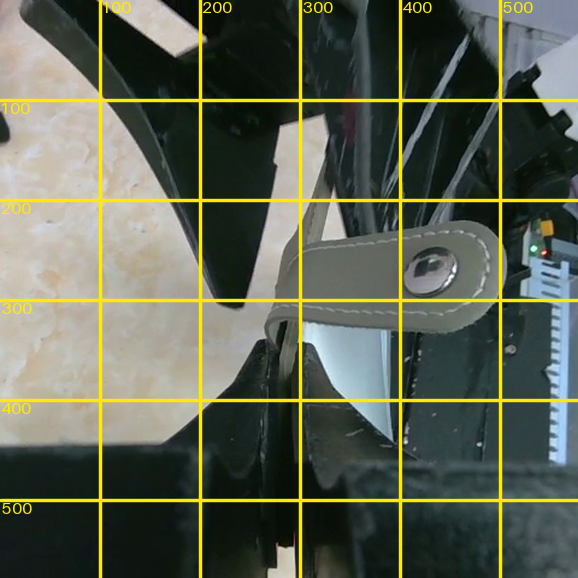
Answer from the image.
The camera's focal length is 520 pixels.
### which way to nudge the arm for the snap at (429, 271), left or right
right

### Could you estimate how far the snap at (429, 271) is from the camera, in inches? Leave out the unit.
3.5

